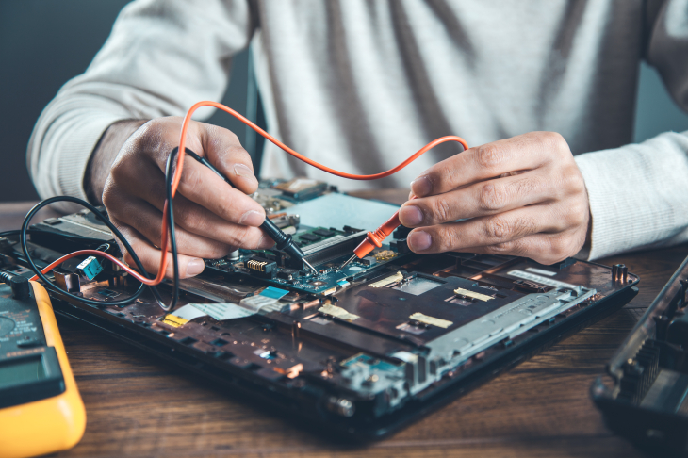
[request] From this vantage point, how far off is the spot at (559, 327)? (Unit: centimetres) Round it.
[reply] 42
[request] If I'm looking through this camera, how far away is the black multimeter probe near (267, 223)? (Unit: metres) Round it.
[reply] 0.47
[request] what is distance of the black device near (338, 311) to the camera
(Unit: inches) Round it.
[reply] 16
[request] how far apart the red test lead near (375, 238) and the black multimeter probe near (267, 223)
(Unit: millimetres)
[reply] 71
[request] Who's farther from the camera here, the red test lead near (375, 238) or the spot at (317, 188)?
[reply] spot at (317, 188)
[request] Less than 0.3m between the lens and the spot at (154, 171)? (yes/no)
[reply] No.
